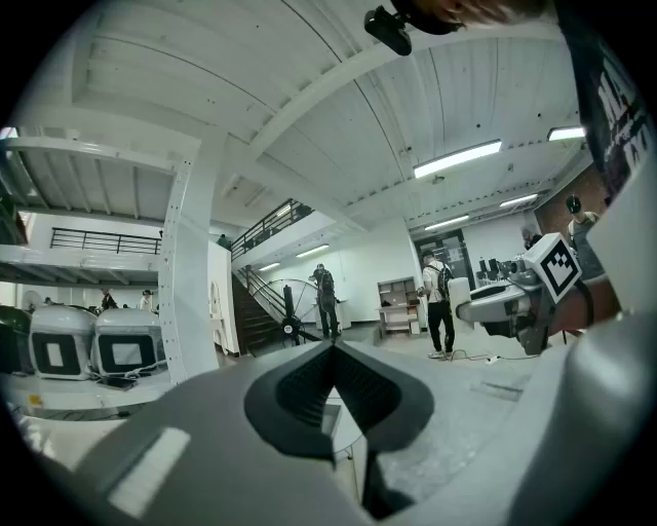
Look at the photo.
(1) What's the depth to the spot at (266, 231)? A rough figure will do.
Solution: 470 cm
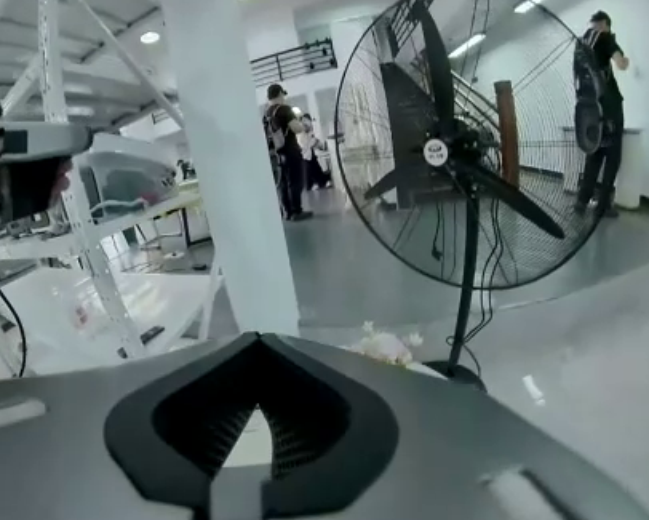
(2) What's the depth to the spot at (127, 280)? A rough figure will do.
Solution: 115 cm
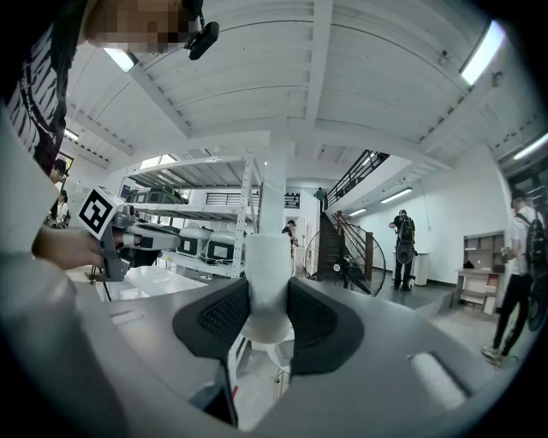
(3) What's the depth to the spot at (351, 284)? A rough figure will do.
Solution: 101 cm
